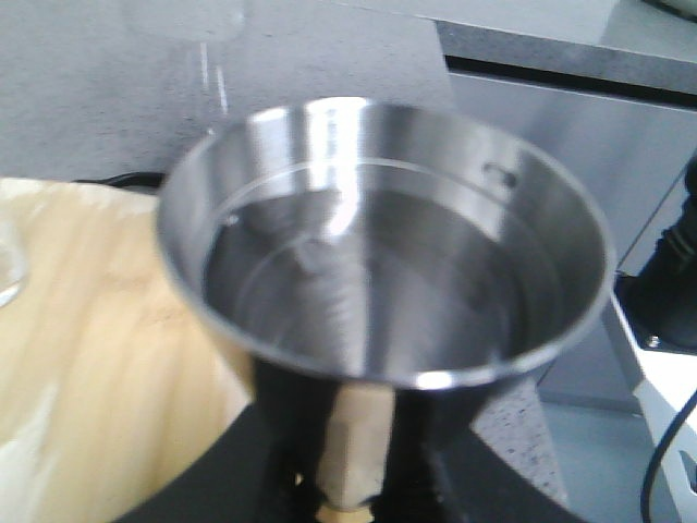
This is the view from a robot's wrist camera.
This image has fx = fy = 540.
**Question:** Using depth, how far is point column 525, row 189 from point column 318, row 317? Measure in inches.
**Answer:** Around 1.9 inches.

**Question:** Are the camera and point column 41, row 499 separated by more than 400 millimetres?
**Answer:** No.

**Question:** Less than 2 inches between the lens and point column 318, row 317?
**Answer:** No.

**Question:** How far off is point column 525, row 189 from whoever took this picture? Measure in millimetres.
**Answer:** That's 94 millimetres.

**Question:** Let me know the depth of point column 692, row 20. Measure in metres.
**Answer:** Around 0.817 metres.

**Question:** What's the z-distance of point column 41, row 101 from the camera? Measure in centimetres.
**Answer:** Approximately 38.2 centimetres.

